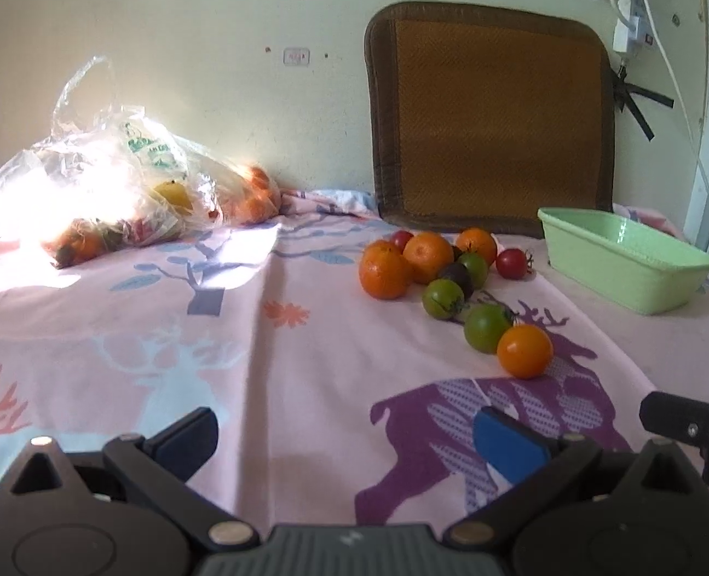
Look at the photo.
Q: Measured from the camera, is the spot at pixel (274, 402) farther than the spot at pixel (425, 267)?
(1) No (2) Yes
A: 1
Q: Is the distance from the camera to the spot at pixel (202, 472) smaller than the distance from the camera to the spot at pixel (685, 337)?
(1) No (2) Yes
A: 2
Q: Out of the spot at pixel (506, 117) and the spot at pixel (292, 260), which is closer in?
(1) the spot at pixel (506, 117) (2) the spot at pixel (292, 260)
A: 2
Q: Let me know the depth of the spot at pixel (668, 306).
(1) 54.3 cm (2) 29.3 cm
A: 2
